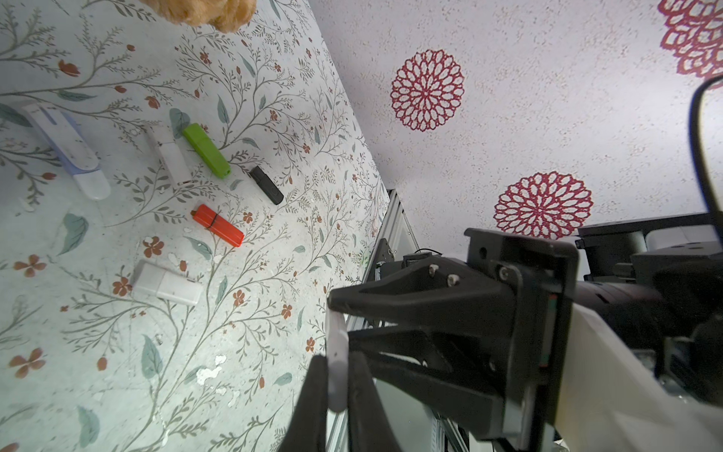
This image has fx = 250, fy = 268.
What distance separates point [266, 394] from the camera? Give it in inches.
It's about 11.2 in away.
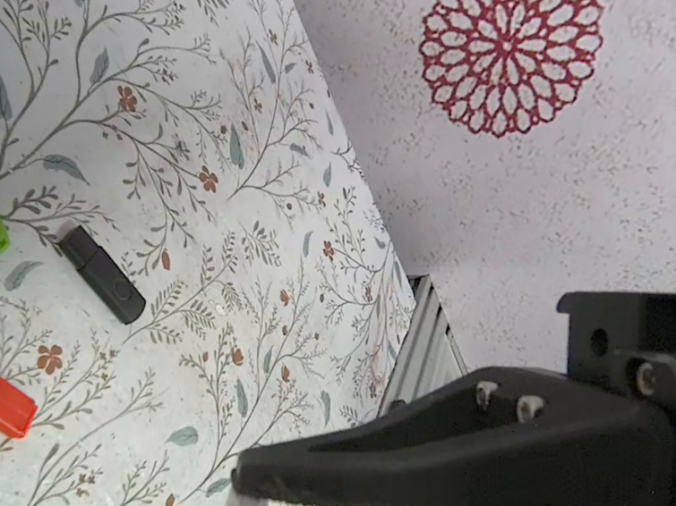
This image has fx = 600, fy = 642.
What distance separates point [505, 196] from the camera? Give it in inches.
It's about 28.8 in away.
